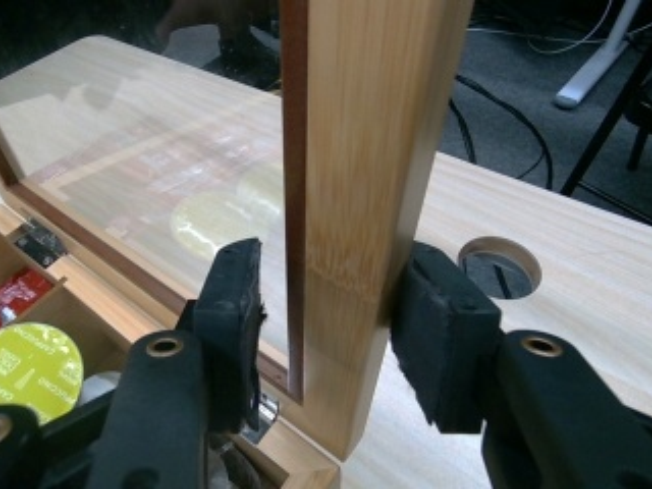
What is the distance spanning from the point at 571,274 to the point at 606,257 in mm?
28

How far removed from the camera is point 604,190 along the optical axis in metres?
1.25

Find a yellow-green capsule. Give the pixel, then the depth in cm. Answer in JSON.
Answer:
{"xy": [13, 367], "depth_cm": 16.9}

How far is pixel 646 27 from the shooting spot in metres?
1.62

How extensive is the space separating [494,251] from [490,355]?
0.805 feet

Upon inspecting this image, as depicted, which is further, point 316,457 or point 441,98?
point 316,457

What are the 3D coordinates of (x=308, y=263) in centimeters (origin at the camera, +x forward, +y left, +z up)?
(8.9, 0.4, -0.4)

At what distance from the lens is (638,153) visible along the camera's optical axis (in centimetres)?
122.6

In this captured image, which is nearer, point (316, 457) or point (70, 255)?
point (316, 457)

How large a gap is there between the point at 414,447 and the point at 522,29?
1.94 meters

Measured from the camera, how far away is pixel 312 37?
65 mm

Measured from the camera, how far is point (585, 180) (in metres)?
1.27

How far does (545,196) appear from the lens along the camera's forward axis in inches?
13.12

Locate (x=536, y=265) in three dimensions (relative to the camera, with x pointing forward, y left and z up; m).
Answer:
(0.294, -0.133, -0.014)

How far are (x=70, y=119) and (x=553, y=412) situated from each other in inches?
7.02

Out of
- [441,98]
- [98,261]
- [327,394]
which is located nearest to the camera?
[441,98]

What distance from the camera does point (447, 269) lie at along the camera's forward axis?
87 mm

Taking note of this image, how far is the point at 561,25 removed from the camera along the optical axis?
175.2 centimetres
